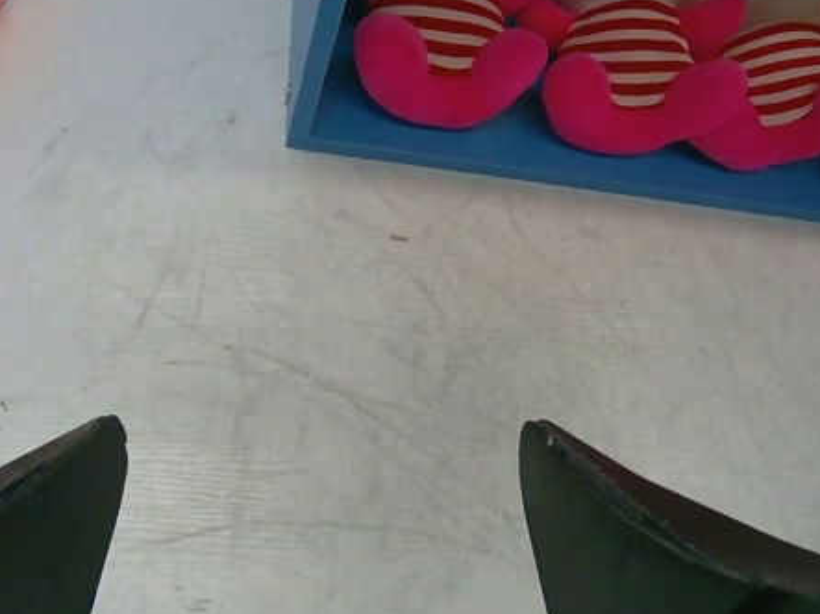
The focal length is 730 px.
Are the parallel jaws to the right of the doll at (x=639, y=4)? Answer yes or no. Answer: no
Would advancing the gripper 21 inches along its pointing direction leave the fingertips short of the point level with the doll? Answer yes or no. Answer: no
